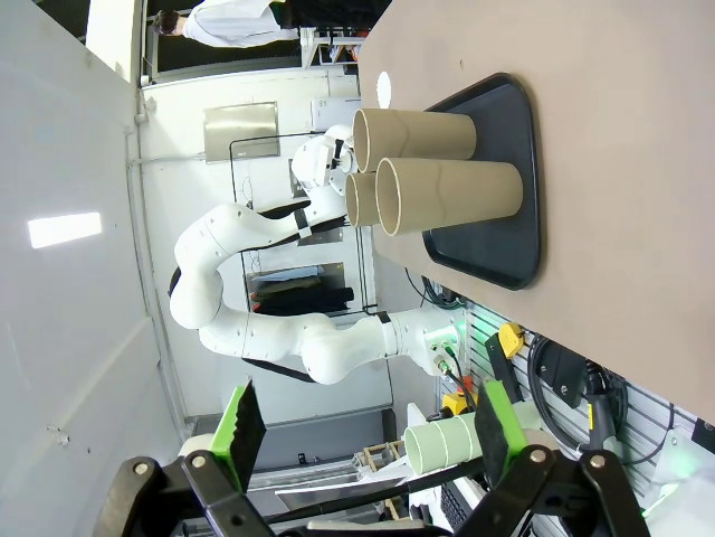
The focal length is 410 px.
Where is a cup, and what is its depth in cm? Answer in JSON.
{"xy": [383, 133], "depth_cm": 47.5}
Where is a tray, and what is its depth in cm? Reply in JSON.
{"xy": [495, 251], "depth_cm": 52.6}
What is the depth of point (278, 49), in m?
4.139
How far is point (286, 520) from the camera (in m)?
0.569
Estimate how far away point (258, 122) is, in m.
4.013
